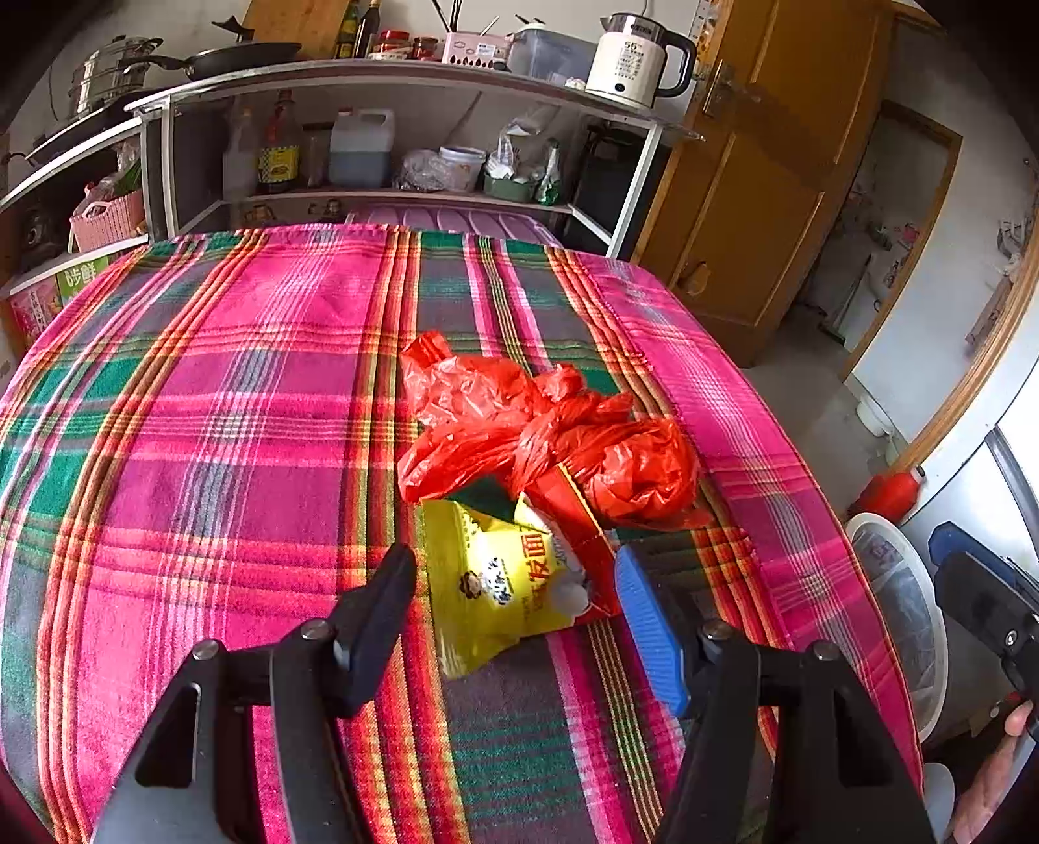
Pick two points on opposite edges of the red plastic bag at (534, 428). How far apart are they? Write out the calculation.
Real span: about 10.0 cm
Endpoints: (415, 416), (691, 445)
Span in the image = sqrt((691 - 415)^2 + (445 - 416)^2) = 278 px
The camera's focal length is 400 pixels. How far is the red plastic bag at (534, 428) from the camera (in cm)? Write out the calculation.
Depth = focal length * real span / span in the image = 400 * 10.0 / 278 = 14.4 cm
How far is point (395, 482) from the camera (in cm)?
14.9
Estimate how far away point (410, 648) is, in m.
0.109
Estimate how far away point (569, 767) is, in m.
0.092
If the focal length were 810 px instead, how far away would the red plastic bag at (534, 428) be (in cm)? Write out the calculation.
Depth = focal length * real span / span in the image = 810 * 10.0 / 278 = 29.1 cm
